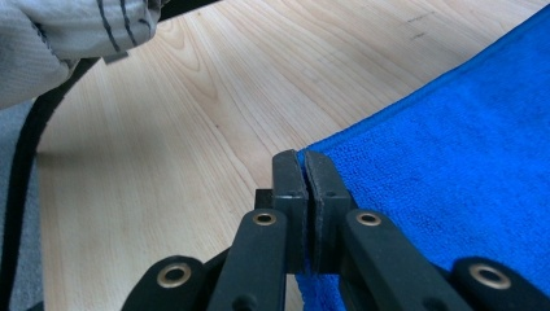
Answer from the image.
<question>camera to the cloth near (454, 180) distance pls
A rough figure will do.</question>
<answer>15 cm</answer>
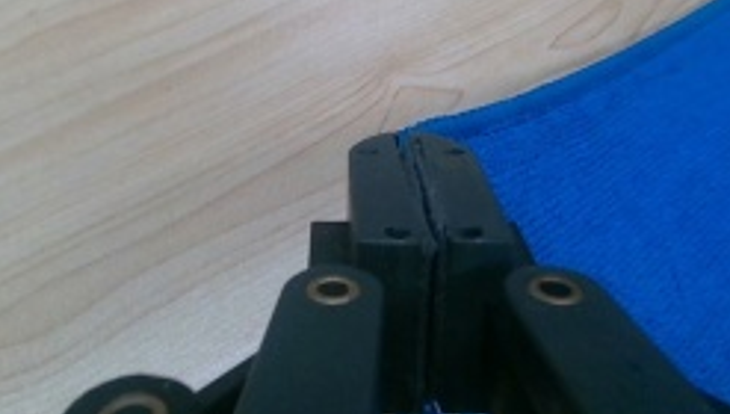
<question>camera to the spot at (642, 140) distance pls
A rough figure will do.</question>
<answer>20 cm</answer>
